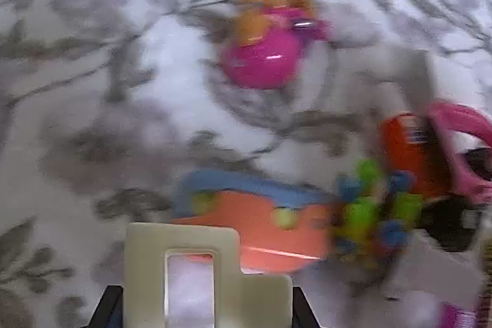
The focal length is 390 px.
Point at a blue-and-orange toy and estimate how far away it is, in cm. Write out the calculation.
Position in the image: (282, 221)
Opposite edges: (174, 206), (330, 239)
Size in pixels = sqrt((330 - 174)^2 + (239 - 206)^2) = 159 px
Actual size ≈ 7.1 cm
Distance from the camera = focal length * actual size / size in pixels = 390 * 7.1 / 159 = 17.4 cm
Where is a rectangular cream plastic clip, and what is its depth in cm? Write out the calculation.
Position in the image: (250, 302)
Opposite edges: (123, 311), (291, 311)
Size in pixels = 291 - 123 = 168 px
Actual size ≈ 4.6 cm
Distance from the camera = focal length * actual size / size in pixels = 390 * 4.6 / 168 = 10.7 cm
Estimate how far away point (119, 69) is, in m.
0.208
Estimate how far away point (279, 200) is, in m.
0.174
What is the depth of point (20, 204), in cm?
18.0
